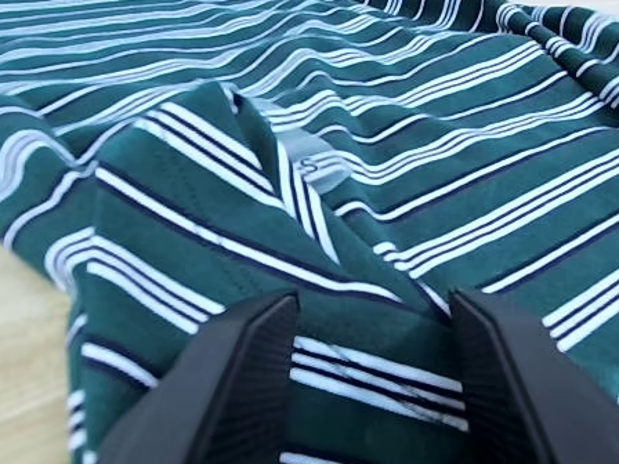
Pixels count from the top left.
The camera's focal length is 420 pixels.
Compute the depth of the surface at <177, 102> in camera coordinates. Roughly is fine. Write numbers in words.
five inches
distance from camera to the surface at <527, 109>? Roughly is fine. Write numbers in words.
seven inches
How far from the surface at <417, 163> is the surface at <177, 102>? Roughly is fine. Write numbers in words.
three inches
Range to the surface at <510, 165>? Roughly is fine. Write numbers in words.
six inches
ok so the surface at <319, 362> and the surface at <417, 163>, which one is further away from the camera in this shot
the surface at <417, 163>
